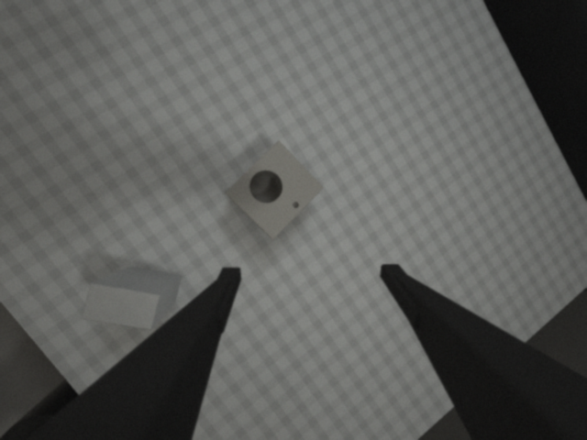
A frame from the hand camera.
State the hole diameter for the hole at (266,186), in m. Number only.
0.035
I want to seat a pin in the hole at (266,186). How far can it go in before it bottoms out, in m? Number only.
0.037
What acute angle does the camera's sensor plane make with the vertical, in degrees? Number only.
80
